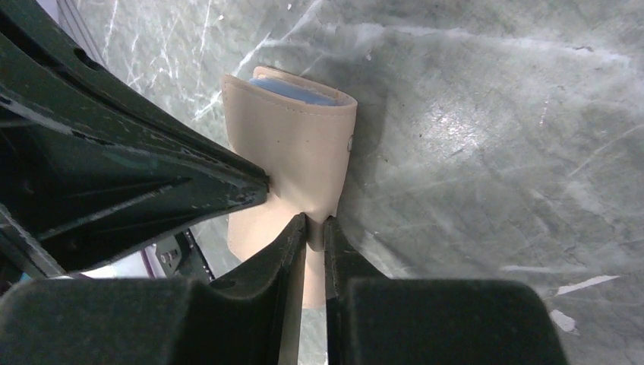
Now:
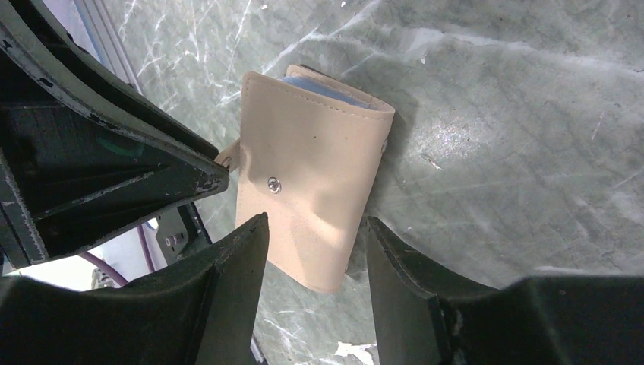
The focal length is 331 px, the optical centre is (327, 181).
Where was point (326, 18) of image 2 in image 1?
[276, 23]
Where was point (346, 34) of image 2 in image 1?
[296, 37]
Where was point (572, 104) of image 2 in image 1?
[516, 90]
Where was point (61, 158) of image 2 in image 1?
moved
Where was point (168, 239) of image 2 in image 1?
[164, 256]
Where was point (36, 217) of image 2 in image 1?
moved
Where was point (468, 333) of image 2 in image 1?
on the gripper
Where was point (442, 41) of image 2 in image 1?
[384, 35]
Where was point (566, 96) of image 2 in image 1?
[509, 82]
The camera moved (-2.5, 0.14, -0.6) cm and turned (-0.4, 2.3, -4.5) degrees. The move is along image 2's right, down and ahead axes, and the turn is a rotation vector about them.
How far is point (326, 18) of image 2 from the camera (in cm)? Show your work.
Match in image 1: (276, 23)
Lens distortion: small
Corrected for the turn = (276, 23) rotated by (0.4, -2.3, 4.5) degrees = (275, 15)
Disparity in x = 275 − 326 = -51 px
Pixels from centre = 275 − 327 = -52 px
Depth = (focal length × move right − pixels from centre × move ahead) / disparity = (331 × (-2.5) − (-52) × (-0.6)) / (-51) = (-827.5 − 31.2) / (-51) = -858.7 / (-51) = 16.8 cm
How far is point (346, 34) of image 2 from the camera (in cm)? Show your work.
Match in image 1: (296, 37)
Lens distortion: small
Corrected for the turn = (296, 37) rotated by (0.4, -2.3, 4.5) degrees = (294, 31)
Disparity in x = 294 − 346 = -52 px
Pixels from centre = 294 − 327 = -33 px
Depth = (focal length × move right − pixels from centre × move ahead) / disparity = (331 × (-2.5) − (-33) × (-0.6)) / (-52) = (-827.5 − 19.8) / (-52) = -847.3 / (-52) = 16.3 cm
